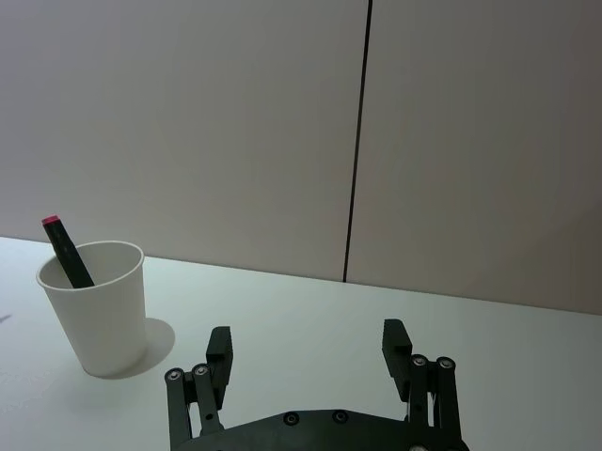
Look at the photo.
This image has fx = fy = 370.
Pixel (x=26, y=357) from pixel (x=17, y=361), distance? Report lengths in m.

Around 0.008 m.

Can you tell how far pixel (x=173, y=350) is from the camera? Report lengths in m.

That's 0.398 m.

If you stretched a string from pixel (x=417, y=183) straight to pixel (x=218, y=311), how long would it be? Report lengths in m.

~0.291 m

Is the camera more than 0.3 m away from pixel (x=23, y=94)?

Yes.

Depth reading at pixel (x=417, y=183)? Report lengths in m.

Close to 0.450 m.

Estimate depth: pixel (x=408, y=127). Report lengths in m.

Its depth is about 0.425 m.

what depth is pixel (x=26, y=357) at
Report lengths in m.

Depth: 0.385 m.

